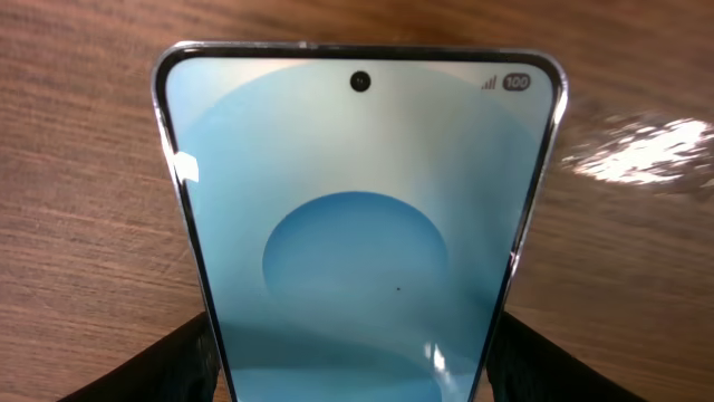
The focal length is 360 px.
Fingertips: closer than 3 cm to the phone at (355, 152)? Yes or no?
No.

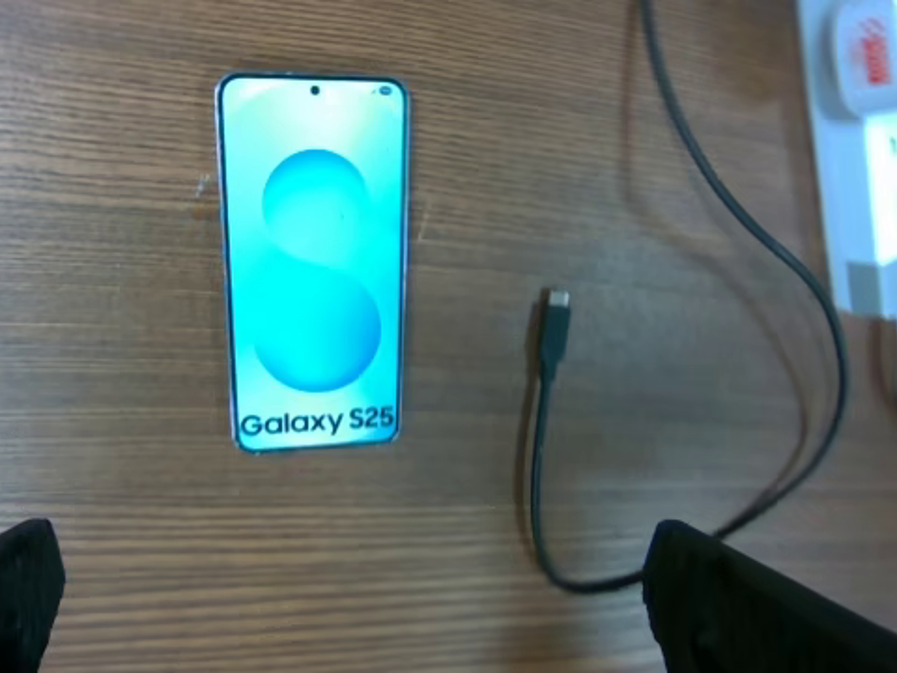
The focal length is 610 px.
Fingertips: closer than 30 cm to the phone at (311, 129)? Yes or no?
Yes.

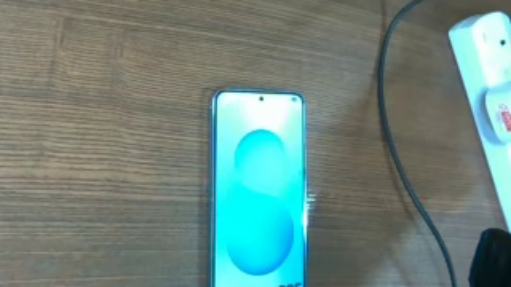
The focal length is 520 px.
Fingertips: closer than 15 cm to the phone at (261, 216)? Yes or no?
No.

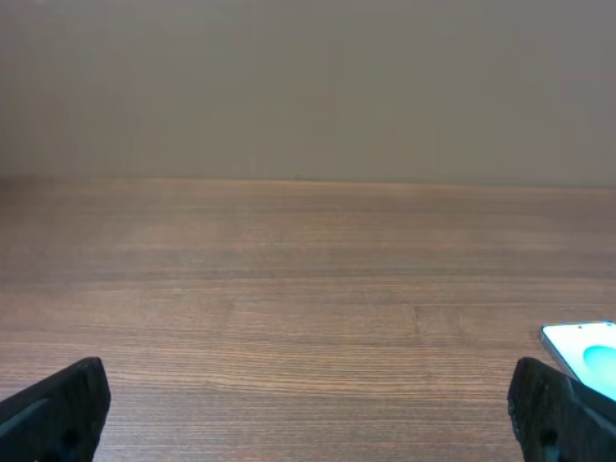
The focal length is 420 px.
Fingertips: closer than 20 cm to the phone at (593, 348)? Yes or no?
No.

